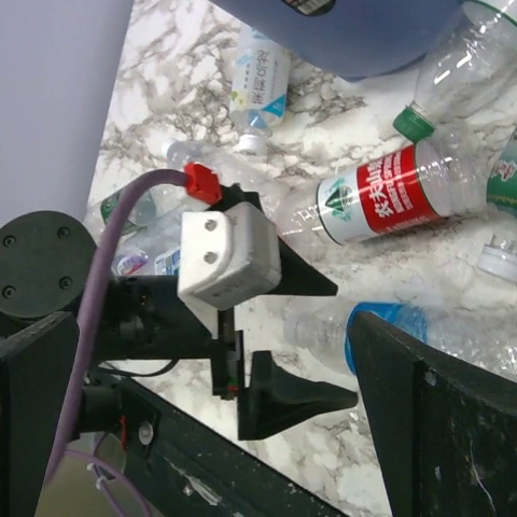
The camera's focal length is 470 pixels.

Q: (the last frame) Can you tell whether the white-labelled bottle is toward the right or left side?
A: right
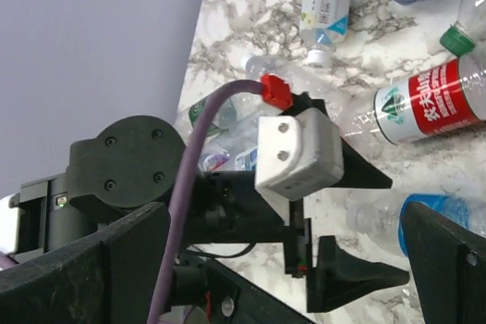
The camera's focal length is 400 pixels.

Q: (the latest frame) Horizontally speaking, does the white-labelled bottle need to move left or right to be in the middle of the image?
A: left
